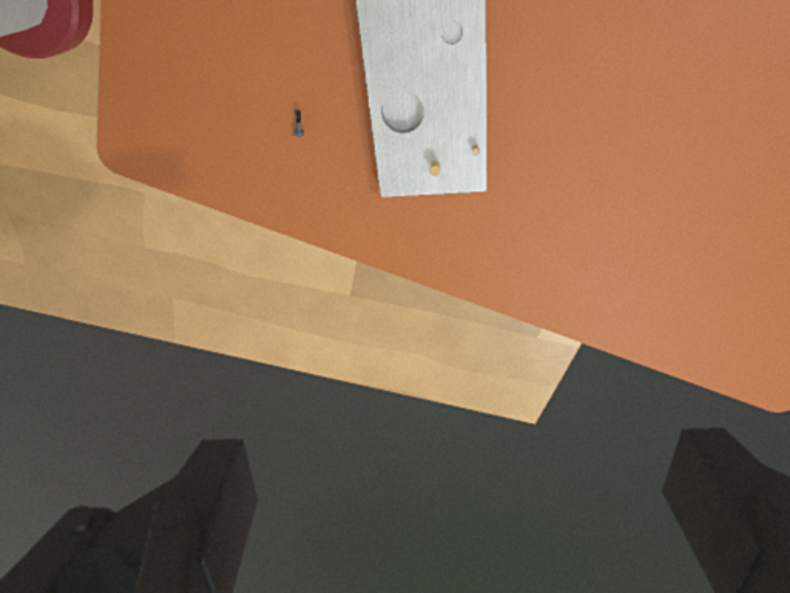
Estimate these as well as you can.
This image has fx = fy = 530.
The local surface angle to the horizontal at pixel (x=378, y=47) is 0°.
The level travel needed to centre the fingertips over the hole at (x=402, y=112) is 1.7 inches.
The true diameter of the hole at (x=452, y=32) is 0.6 inches.
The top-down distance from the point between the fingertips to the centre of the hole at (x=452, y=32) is 1.1 inches.
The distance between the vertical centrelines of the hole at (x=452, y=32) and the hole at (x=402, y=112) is 2.4 inches.
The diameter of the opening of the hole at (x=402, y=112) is 1.2 inches.
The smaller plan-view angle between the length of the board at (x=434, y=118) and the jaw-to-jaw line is 86°.
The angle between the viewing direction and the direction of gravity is 36°.
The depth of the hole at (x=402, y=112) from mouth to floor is 0.3 inches.
